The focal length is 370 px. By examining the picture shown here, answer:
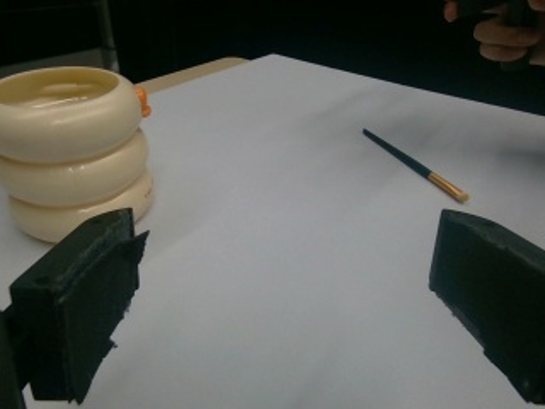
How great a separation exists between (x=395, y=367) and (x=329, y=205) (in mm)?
147

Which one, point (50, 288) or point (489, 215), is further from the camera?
point (489, 215)

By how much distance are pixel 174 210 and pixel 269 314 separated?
12.5 cm

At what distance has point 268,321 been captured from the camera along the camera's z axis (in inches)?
8.73

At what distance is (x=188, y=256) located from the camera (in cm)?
26.0

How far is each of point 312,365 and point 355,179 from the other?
0.658 ft

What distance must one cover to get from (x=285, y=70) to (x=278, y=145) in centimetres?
26.7

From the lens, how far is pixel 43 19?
59.69 inches

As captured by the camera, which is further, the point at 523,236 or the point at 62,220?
the point at 523,236

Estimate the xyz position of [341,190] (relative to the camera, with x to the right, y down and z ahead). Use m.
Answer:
(0.062, -0.013, 0.342)

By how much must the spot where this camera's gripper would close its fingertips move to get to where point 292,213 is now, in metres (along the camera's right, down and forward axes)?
(0.013, 0.000, 0.193)

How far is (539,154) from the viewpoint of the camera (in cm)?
42.8

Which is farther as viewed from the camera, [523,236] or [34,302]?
[523,236]

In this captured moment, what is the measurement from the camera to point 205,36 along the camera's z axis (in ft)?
5.148

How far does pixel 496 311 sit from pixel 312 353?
0.143 metres

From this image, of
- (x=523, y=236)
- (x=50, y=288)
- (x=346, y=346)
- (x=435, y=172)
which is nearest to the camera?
(x=50, y=288)

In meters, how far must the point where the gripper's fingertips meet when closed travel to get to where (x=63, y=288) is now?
0.066

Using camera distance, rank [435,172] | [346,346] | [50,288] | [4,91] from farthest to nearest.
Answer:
[435,172] → [4,91] → [346,346] → [50,288]

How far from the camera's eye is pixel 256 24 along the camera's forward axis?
147.8cm

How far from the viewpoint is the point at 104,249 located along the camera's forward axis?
0.245ft

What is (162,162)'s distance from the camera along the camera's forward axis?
14.12 inches

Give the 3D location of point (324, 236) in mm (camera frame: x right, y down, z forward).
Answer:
(40, 24, 288)

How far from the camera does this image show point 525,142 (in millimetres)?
450

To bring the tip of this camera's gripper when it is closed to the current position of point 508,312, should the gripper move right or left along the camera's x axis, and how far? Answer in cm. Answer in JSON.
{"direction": "right", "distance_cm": 4.4}

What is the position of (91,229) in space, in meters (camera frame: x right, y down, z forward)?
(-0.040, 0.005, 0.080)

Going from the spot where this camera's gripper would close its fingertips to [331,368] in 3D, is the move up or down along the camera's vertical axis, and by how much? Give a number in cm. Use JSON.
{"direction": "down", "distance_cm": 8.1}

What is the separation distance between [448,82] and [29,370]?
1.311m
